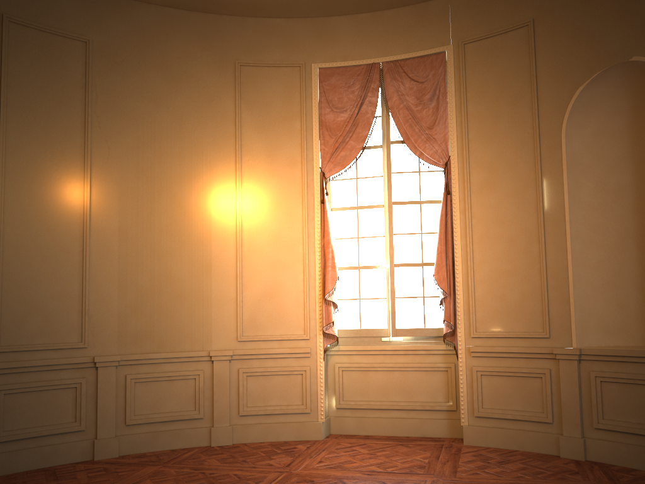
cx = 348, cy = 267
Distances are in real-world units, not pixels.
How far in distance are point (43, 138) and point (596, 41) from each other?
4735mm

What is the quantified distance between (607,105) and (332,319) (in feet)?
10.2

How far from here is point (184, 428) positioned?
5.24 m

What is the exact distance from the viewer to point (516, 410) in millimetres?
4879

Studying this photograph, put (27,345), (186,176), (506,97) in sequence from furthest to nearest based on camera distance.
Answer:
(186,176) > (506,97) > (27,345)

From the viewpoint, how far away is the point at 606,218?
15.7 ft

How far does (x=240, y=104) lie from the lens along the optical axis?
5632 millimetres

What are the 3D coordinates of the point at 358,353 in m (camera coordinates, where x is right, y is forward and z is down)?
(0.11, 5.64, 0.86)

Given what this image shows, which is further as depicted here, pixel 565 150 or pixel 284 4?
pixel 284 4

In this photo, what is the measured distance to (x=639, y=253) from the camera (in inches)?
184

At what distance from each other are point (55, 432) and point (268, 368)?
1875 mm

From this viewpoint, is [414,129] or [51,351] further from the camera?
[414,129]

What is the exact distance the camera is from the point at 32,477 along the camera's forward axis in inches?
171

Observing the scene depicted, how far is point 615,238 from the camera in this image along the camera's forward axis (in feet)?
15.6

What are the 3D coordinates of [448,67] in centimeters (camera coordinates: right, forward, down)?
(96, 538, -193)

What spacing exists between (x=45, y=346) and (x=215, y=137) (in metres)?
2.46

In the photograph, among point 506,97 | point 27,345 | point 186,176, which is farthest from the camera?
point 186,176

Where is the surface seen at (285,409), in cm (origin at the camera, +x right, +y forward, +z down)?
(-61, 541, 138)

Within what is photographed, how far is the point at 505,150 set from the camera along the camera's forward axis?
16.6ft

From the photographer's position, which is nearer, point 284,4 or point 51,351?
point 51,351

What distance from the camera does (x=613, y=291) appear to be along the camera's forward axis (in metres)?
4.74

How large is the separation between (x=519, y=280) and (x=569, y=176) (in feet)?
3.21

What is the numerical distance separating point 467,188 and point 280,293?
6.77ft
